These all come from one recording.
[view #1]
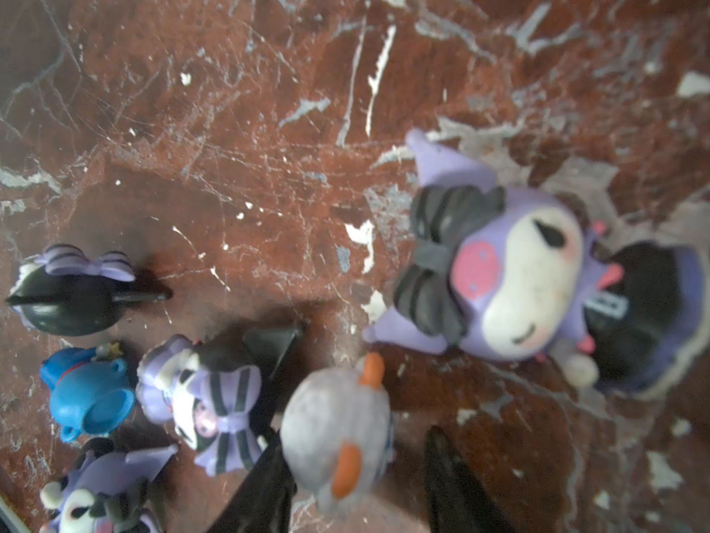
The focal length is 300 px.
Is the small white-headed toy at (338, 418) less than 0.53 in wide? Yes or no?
no
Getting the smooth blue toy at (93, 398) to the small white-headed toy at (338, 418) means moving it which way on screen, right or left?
right
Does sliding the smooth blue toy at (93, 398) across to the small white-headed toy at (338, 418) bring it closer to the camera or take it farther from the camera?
closer
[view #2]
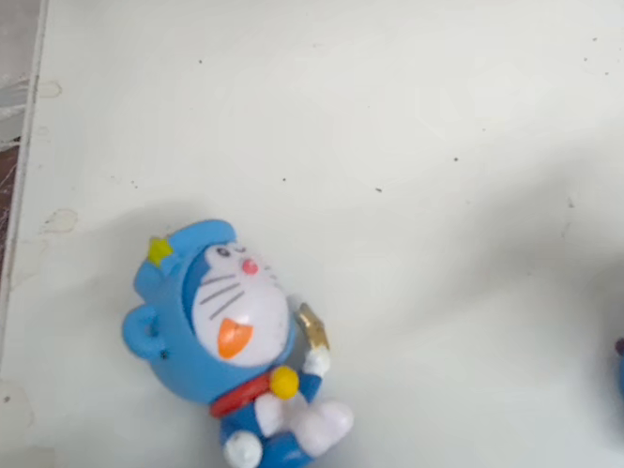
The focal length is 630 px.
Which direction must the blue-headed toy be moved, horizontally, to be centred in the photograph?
right
